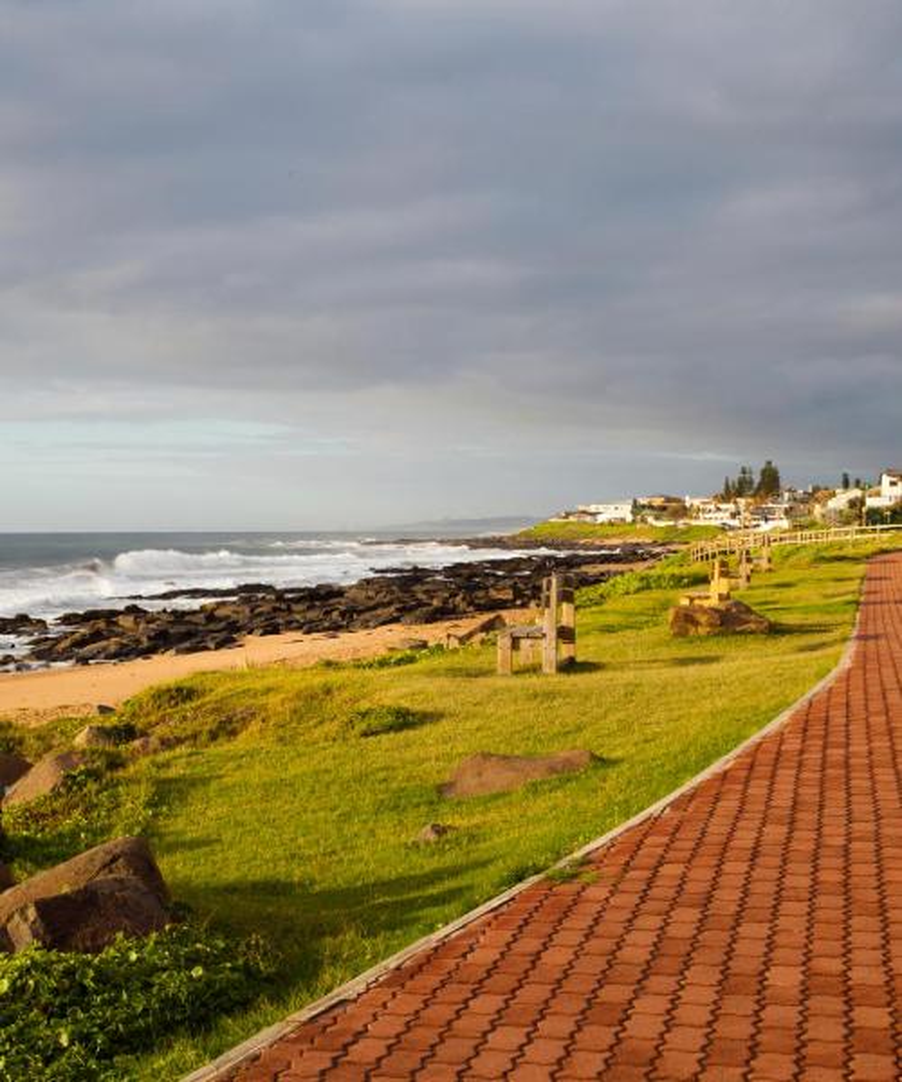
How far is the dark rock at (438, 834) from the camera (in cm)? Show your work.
Opposite edges: (419, 833), (452, 833)
Physical size ≈ 33.5 cm
Apparent size = 452 - 419 = 33 px
Focal length ≈ 1120 px
Distance from the camera = focal length × physical size / apparent size = 1120 × 33.5 / 33 = 1137.0 cm
